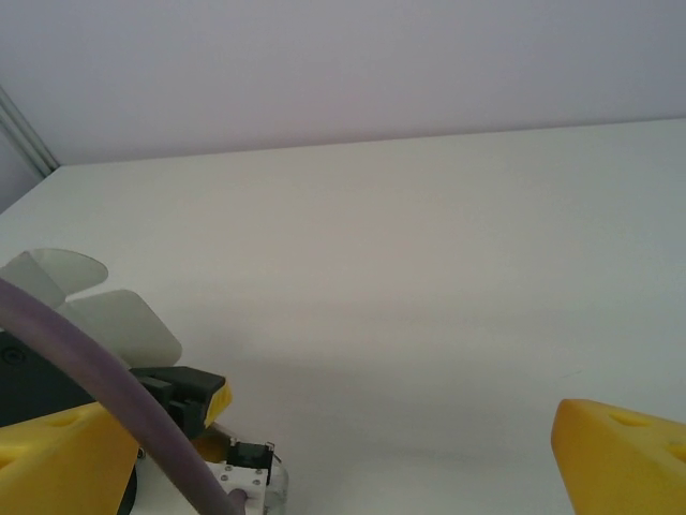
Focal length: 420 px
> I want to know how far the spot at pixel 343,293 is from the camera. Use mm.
That's 401 millimetres.
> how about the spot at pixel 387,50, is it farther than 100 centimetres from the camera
no
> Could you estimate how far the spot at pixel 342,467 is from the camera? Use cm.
About 28.5 centimetres from the camera.
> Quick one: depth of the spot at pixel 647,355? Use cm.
Depth: 29.6 centimetres.
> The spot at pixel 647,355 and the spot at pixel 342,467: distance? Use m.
Somewhere around 0.230 metres.
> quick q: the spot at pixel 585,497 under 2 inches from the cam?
no
